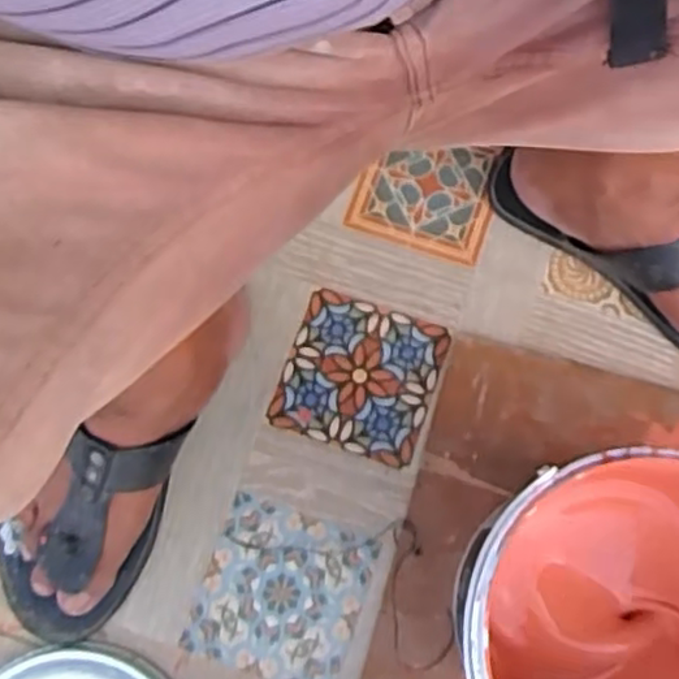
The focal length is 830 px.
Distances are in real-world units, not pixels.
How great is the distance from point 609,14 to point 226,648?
46.9cm

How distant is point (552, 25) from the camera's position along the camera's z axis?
361mm

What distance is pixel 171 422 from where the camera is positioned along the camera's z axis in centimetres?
56.8

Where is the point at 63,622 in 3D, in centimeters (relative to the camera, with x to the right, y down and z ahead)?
(-18.7, 19.1, 58.6)

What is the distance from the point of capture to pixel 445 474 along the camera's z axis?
1.951 ft

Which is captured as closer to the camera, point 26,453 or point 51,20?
point 51,20

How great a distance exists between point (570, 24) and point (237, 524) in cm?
40.9

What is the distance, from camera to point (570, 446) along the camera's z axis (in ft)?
1.951

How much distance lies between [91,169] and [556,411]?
0.397 metres

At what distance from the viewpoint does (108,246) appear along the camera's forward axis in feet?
1.066

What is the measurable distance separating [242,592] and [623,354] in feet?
1.072

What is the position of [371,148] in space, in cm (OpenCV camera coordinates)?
(1.6, -9.6, 41.2)

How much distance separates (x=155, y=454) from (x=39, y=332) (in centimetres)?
27.1

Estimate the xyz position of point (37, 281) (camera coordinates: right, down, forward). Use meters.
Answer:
(-0.110, -0.022, 0.308)

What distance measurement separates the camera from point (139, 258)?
1.091 feet

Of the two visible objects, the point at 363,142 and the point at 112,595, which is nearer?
the point at 363,142

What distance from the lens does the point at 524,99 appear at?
0.399 m

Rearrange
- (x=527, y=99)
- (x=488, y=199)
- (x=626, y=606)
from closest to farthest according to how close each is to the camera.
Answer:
(x=527, y=99), (x=626, y=606), (x=488, y=199)

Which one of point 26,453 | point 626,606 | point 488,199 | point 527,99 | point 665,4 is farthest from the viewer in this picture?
point 488,199

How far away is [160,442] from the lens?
56.0cm

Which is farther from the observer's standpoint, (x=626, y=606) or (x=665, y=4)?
(x=626, y=606)

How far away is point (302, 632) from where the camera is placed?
58.8 cm

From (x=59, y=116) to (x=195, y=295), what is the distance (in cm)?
9.9
